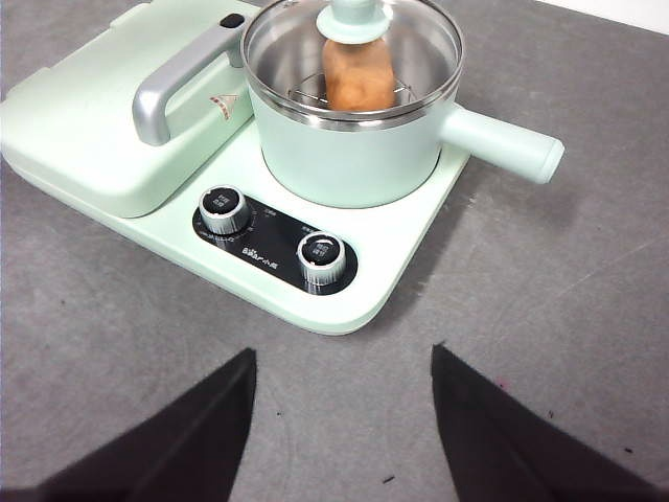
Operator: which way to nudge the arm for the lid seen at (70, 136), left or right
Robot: left
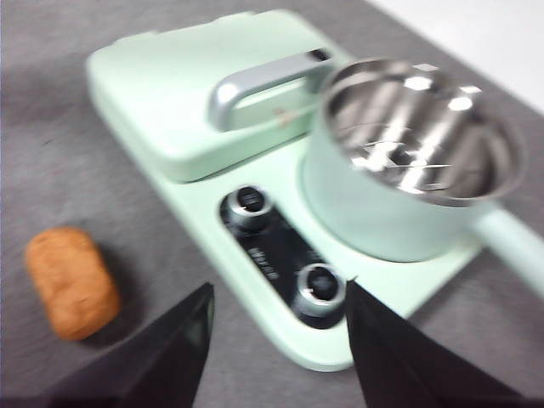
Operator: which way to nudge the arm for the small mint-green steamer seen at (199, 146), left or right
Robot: left
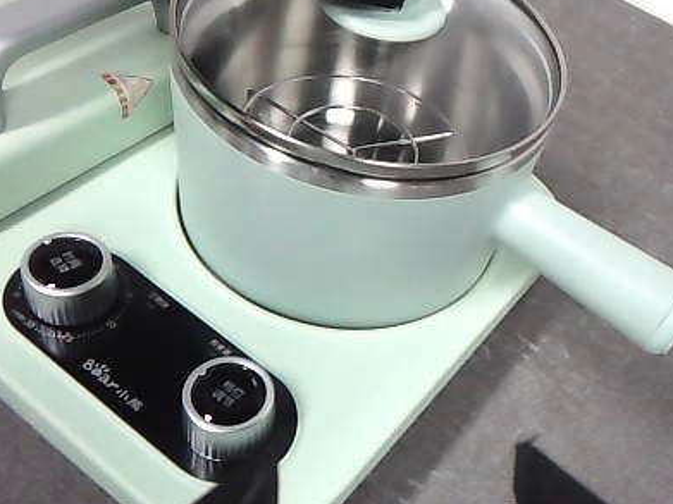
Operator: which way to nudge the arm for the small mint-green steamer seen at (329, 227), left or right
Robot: left
